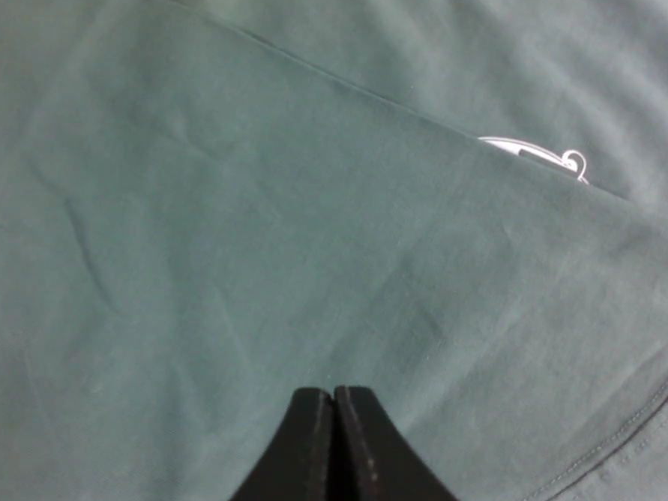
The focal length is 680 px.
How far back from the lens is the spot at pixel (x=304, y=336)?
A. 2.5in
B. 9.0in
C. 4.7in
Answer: B. 9.0in
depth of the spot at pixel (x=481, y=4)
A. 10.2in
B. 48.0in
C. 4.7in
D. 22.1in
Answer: A. 10.2in
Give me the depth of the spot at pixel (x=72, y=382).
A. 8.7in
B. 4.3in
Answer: A. 8.7in
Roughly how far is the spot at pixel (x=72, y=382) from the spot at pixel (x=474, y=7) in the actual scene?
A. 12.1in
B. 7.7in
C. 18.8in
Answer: B. 7.7in
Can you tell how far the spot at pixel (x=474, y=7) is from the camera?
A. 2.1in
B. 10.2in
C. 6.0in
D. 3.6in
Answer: B. 10.2in
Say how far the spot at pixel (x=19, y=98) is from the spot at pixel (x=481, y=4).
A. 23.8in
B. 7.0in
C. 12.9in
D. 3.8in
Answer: B. 7.0in
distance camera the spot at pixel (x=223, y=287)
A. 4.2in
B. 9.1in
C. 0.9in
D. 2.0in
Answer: B. 9.1in
